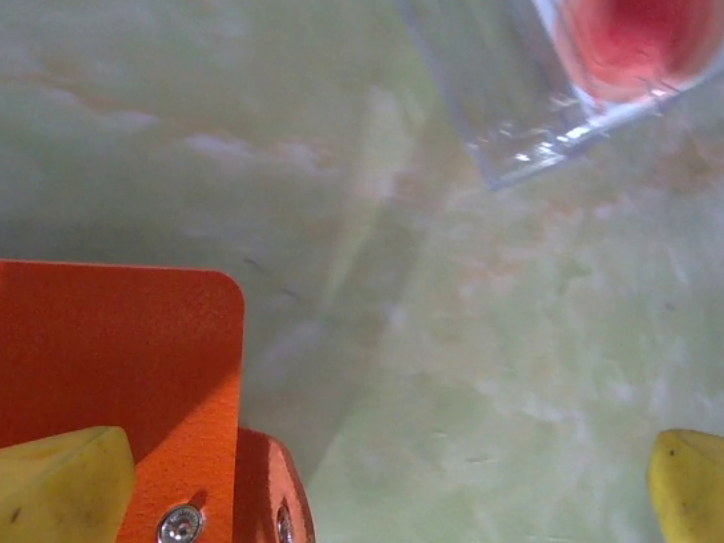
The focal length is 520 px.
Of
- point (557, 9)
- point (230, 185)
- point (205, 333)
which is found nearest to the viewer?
point (205, 333)

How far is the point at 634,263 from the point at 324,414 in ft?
0.59

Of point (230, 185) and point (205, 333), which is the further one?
point (230, 185)

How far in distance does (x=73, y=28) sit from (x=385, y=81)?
0.09 m

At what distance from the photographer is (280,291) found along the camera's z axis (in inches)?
5.42

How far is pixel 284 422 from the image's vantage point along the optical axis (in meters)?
0.13

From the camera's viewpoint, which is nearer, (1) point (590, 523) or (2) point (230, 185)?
(2) point (230, 185)

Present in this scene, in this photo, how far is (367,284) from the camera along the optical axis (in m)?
0.15

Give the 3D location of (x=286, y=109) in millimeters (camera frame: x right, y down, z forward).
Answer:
(-21, -46, 147)

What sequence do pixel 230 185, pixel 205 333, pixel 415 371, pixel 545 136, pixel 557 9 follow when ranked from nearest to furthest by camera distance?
1. pixel 205 333
2. pixel 230 185
3. pixel 415 371
4. pixel 557 9
5. pixel 545 136

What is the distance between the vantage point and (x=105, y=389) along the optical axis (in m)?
0.10

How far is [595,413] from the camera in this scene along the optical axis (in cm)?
20.8

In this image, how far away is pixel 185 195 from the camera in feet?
0.42

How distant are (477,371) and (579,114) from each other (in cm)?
10.4

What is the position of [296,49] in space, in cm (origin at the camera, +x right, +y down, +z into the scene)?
(-1.9, -6.5, 15.2)

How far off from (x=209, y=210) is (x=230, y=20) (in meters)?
0.05

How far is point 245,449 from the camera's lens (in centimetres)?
11.7

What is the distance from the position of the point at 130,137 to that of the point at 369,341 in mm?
81

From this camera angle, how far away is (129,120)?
0.12 metres

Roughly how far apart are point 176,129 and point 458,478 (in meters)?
0.13

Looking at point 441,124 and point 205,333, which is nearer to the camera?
point 205,333

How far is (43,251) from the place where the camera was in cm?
10.9

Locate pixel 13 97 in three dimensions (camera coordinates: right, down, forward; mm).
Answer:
(-72, -36, 110)
